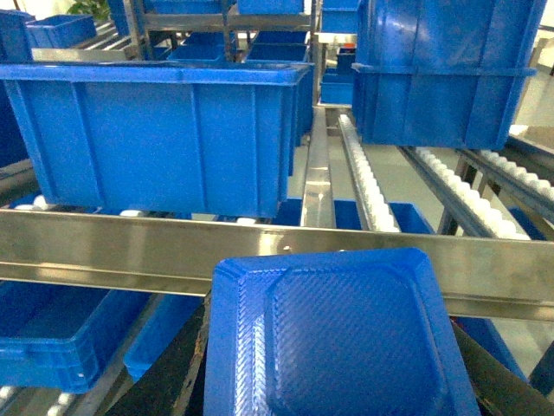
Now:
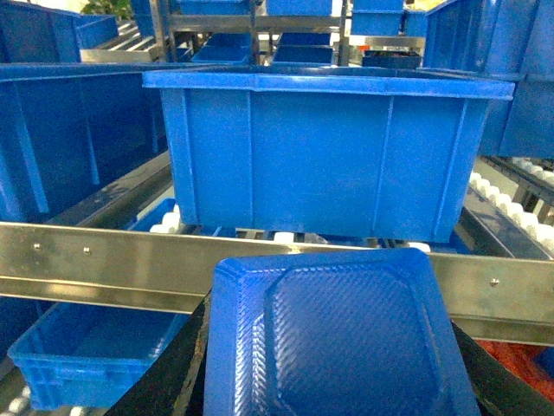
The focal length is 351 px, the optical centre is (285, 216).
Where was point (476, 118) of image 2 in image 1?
[270, 103]
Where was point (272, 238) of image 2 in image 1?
[121, 216]
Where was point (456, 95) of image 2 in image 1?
[241, 82]
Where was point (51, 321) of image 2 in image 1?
out of view
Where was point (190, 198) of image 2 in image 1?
[47, 180]
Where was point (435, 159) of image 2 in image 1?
[241, 142]
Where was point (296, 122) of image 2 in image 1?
[118, 111]
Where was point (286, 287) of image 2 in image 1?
moved
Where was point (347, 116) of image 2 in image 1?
[158, 105]
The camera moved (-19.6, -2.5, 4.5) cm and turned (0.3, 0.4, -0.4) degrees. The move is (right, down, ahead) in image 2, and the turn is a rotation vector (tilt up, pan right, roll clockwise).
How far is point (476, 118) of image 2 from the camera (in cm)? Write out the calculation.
Match in image 1: (270, 103)
Lens distortion: small
Without the rotation = (270, 103) rotated by (-0.3, -0.4, 0.4) degrees = (268, 105)
Shift in x = 268 - 476 = -208 px
Pixels from centre = 268 - 285 = -17 px
Depth = (focal length * move right - pixels from centre * move ahead) / shift = (351 * (-19.6) - (-17) * 4.5) / (-208) = (-6879.6 - (-76.5)) / (-208) = -6803.1 / (-208) = 32.7 cm
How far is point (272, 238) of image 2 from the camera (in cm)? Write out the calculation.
Match in image 1: (121, 216)
Lens distortion: small
Without the rotation = (121, 216) rotated by (-0.3, -0.4, 0.4) degrees = (118, 217)
Shift in x = 118 - 272 = -154 px
Pixels from centre = 118 - 285 = -167 px
Depth = (focal length * move right - pixels from centre * move ahead) / shift = (351 * (-19.6) - (-167) * 4.5) / (-154) = (-6879.6 - (-751.5)) / (-154) = -6128.1 / (-154) = 39.8 cm
